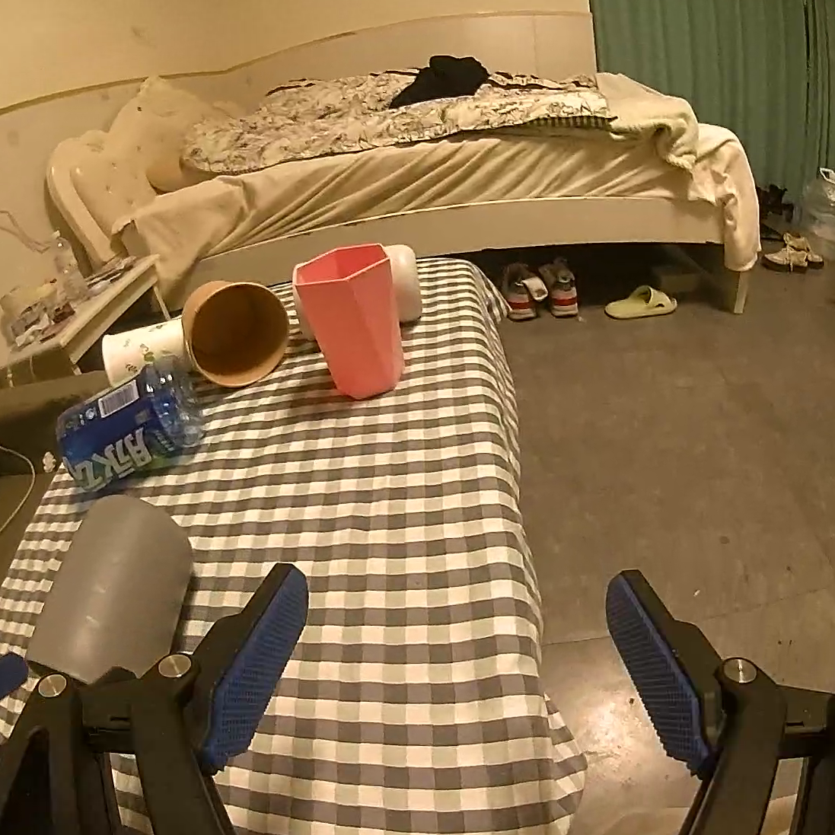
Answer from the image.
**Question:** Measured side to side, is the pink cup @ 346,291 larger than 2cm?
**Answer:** yes

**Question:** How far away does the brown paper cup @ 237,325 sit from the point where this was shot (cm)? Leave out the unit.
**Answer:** 40.0

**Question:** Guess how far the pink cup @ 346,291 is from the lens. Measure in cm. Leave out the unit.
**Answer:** 26.7

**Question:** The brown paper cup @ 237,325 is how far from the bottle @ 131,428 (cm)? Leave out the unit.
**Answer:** 16.9

